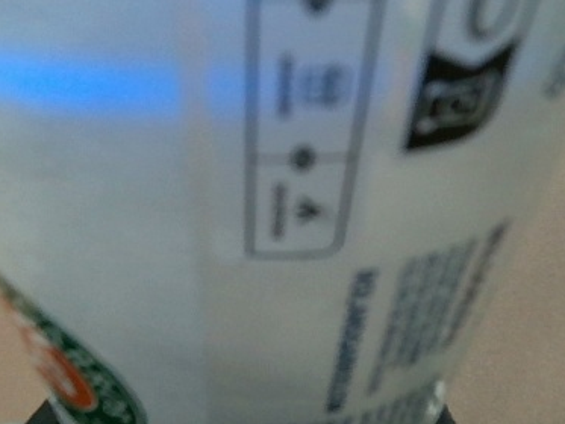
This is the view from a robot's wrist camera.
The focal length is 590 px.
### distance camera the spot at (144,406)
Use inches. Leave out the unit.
2.9

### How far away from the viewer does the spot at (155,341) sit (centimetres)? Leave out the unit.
6.5

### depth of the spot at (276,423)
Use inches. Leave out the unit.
2.9

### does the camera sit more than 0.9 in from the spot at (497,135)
yep

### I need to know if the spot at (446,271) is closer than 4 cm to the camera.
nope

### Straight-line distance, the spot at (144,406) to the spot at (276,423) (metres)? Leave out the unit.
0.017

